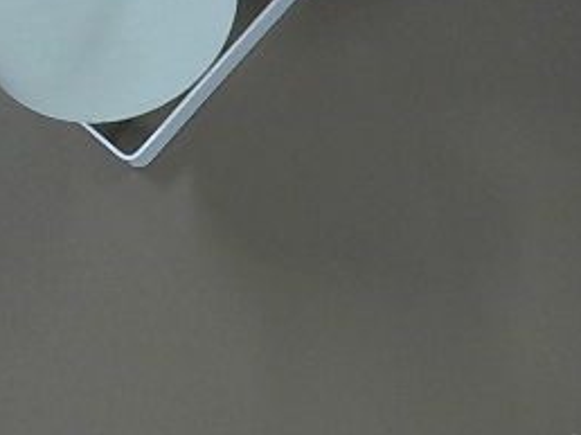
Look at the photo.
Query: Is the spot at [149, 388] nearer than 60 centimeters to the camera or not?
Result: yes
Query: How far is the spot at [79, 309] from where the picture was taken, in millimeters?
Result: 381 millimeters
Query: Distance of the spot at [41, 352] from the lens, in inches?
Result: 15.0 inches
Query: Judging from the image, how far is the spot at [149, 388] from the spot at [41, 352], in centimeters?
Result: 4.1 centimeters
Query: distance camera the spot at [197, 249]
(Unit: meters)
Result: 0.380 meters
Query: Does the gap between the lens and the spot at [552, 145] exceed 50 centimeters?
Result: no
